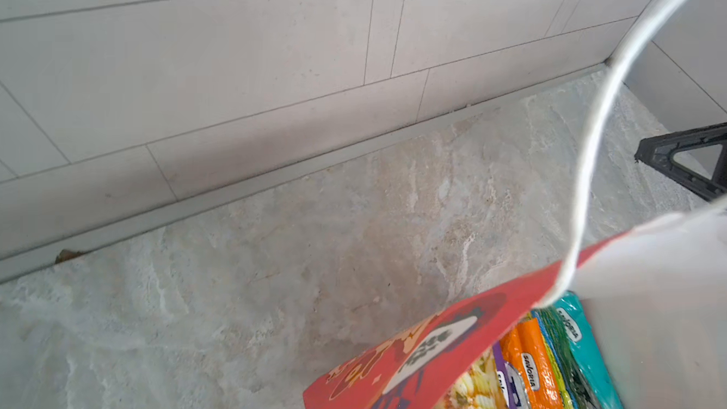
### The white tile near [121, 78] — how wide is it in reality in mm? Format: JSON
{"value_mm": 113}

